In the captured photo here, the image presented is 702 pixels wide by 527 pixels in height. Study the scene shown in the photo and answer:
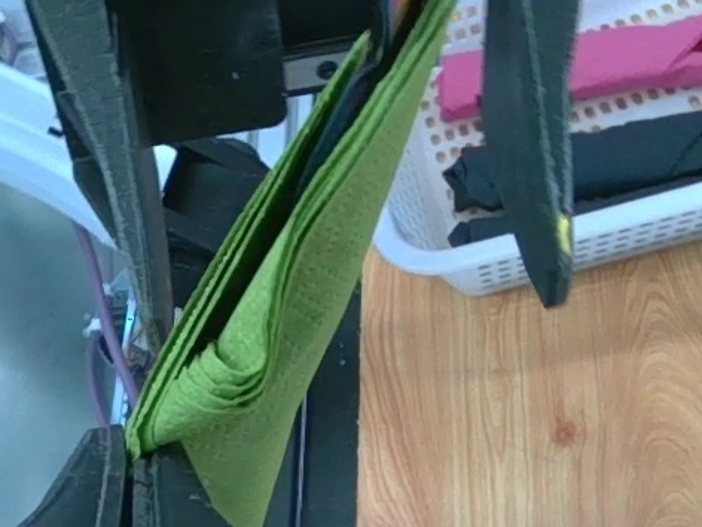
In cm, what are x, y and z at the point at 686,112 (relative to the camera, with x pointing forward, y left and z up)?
(64.5, -19.5, 8.9)

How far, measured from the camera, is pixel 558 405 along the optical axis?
0.583m

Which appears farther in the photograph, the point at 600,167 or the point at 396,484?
the point at 600,167

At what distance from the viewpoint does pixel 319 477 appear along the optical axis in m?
0.589

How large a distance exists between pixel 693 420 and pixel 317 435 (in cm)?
20.6

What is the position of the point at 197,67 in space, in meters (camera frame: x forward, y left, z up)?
(0.252, 0.040, 0.051)

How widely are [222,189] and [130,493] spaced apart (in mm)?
437

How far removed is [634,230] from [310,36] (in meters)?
0.337

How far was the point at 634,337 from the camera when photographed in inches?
23.46

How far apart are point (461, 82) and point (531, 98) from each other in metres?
0.480

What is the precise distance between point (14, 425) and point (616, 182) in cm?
42.1

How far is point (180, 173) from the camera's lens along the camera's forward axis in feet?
1.774

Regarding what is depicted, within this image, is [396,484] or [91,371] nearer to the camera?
[396,484]

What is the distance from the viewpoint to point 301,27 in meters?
0.264

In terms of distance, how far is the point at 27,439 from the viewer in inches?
25.05

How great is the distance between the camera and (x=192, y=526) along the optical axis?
102 millimetres

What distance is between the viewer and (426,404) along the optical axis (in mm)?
599

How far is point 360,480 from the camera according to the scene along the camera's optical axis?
0.581 meters

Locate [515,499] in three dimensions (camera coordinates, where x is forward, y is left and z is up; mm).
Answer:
(558, -88, -132)

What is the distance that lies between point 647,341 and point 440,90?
0.220 metres
